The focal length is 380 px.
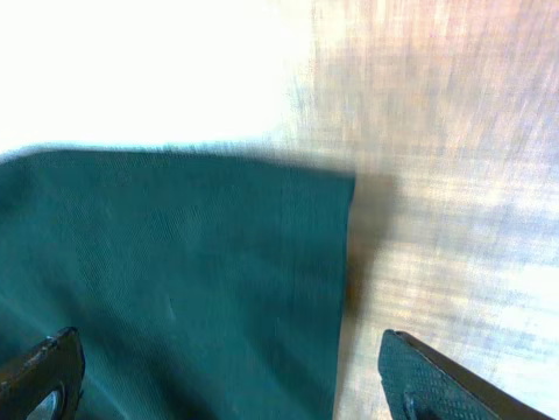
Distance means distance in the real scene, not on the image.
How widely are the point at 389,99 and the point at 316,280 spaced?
0.06 m

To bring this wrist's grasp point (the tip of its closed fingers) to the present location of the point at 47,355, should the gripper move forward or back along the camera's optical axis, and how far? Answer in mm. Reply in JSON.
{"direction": "back", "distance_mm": 23}

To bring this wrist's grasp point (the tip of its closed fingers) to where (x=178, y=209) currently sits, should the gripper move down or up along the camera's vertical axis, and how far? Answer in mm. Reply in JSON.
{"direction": "up", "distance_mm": 35}

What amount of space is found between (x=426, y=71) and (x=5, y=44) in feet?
0.56

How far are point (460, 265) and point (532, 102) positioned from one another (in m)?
0.05

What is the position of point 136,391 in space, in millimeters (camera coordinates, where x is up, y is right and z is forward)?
(-71, -56, 142)

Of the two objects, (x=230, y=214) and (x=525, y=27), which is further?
(x=230, y=214)

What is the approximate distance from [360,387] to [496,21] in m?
0.11

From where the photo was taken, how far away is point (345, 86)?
0.12 metres

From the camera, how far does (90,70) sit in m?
0.14

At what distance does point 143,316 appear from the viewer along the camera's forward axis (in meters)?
0.14

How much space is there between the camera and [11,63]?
15.3 centimetres

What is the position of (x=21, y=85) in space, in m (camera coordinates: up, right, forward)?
(0.054, -0.112, 0.152)

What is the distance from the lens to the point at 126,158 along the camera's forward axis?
13.8 cm

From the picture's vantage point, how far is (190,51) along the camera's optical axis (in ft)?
0.42

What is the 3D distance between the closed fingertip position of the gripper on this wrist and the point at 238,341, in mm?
37

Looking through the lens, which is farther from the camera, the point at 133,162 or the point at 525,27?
the point at 133,162

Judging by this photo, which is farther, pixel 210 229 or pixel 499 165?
pixel 210 229

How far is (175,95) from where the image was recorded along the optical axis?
0.430ft

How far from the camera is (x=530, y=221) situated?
105mm

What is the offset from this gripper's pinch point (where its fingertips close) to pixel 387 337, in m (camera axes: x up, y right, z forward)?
(0.003, 0.037, 0.002)

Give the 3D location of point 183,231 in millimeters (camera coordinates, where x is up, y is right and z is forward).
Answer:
(-8, -35, 132)

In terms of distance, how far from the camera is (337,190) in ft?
0.38

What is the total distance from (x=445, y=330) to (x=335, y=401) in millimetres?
42

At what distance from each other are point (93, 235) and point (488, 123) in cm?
13.9
